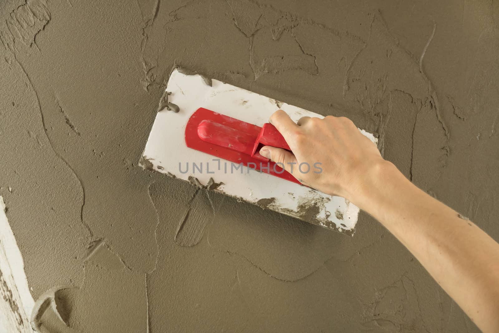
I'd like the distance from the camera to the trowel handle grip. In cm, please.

approx. 44.3 cm

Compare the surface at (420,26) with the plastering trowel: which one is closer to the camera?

the plastering trowel

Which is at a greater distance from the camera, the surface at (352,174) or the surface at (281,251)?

the surface at (281,251)

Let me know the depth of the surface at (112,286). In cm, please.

approx. 49.3 cm

